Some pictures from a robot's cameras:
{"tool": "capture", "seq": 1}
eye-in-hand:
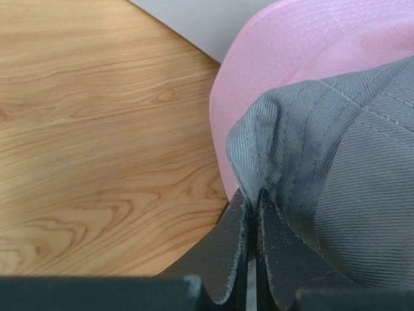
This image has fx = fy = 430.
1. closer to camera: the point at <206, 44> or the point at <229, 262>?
Closer: the point at <229, 262>
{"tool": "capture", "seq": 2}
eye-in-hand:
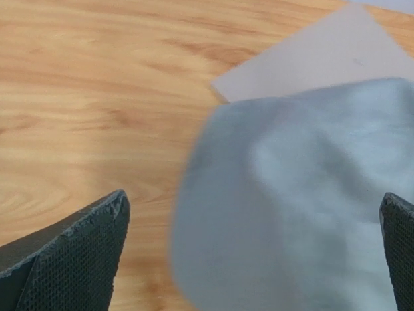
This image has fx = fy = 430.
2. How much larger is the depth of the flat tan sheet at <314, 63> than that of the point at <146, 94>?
Depth difference is 78 mm.
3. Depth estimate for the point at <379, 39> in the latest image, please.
Looks like 623 mm.
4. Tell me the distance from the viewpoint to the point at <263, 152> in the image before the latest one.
About 138 mm from the camera.
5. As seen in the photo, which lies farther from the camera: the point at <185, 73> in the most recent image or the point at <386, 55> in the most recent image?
The point at <386, 55> in the most recent image is further away.
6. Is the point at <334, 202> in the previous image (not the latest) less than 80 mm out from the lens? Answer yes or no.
No.
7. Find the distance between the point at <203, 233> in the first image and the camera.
That's 286 mm.
